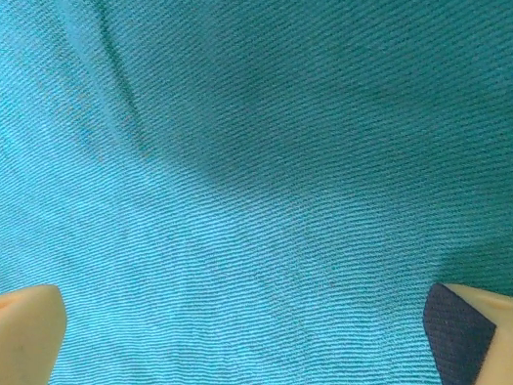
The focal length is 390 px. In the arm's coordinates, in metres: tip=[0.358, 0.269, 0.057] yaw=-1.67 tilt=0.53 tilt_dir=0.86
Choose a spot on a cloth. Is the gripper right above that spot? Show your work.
Cloth: pixel (241, 132)
Going straight down, the gripper lands at: (286, 260)
Offset right in the image ≈ -0.014 m
Offset up in the image ≈ 0.040 m
Image right, in the arm's axes = (cos(yaw), sin(yaw)) = (cos(-1.67), sin(-1.67)) = (-0.099, -0.995)
Image up, in the arm's axes = (-sin(yaw), cos(yaw)) = (0.995, -0.099)
Move = offset right × image right + offset up × image up = -0.014 × (-0.099, -0.995) + 0.040 × (0.995, -0.099) = (0.041, 0.010) m
Target = tip + move = (0.358, 0.269) + (0.041, 0.010) = (0.399, 0.279) m
Length of the move = √(0.041² + 0.010²) = 0.042 m
Lined up (within 0.02 m)? 0.042 ≥ 0.02, so no
